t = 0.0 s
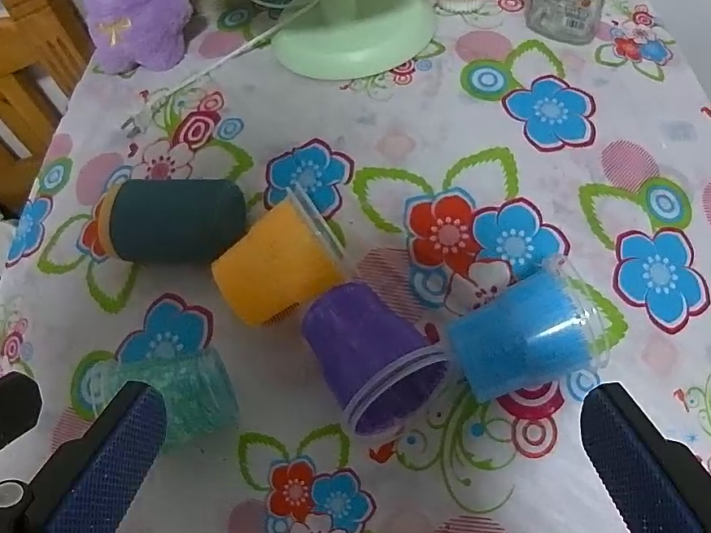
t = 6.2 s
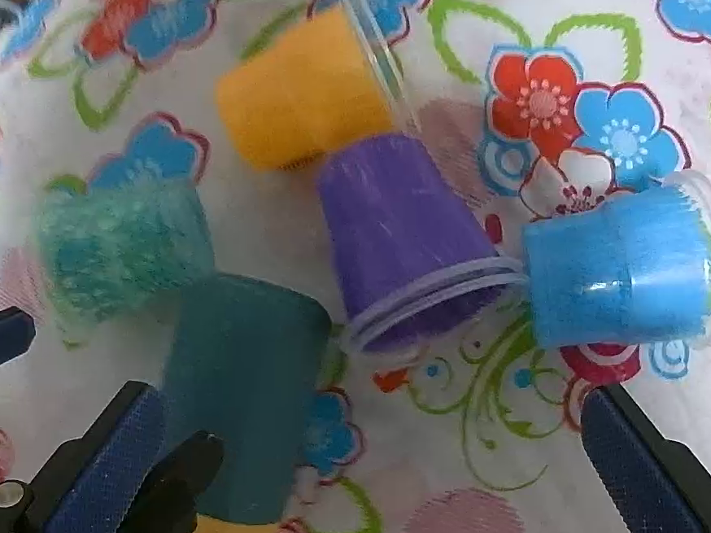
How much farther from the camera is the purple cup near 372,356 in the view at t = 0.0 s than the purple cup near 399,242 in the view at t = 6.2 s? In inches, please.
3.3
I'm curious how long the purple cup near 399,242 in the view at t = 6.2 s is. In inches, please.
3.6
